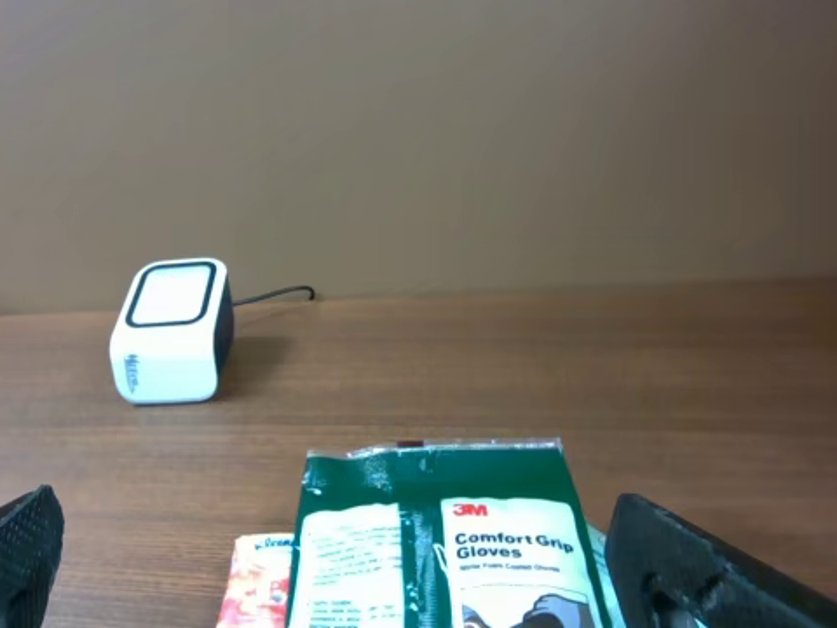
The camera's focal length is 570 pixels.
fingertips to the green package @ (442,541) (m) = 0.18
